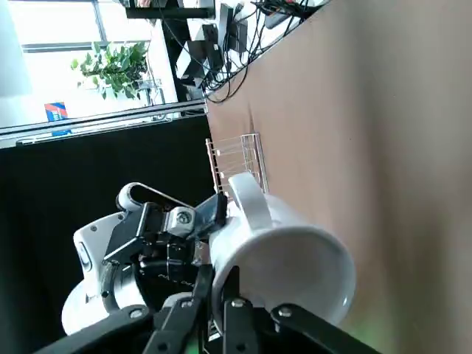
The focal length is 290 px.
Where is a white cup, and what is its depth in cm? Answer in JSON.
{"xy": [290, 262], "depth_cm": 17.7}
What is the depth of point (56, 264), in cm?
127.1
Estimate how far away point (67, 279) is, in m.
1.29
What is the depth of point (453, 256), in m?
0.48
